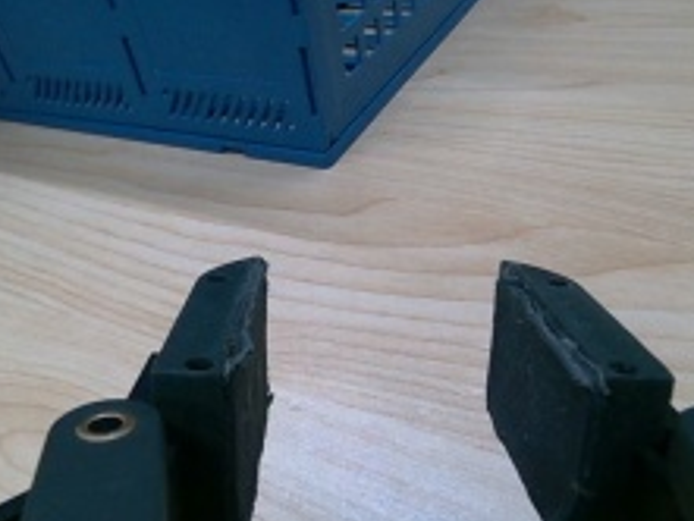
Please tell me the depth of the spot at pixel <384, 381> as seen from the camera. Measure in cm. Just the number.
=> 17.5
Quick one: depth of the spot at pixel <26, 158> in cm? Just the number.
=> 30.1
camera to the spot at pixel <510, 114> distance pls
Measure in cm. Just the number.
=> 26.8
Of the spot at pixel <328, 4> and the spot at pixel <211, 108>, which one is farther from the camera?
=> spot at pixel <211, 108>
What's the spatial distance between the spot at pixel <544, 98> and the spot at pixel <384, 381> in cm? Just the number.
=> 15.3
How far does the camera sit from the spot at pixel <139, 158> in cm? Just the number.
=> 28.4
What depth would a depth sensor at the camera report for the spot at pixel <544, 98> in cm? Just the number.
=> 27.4
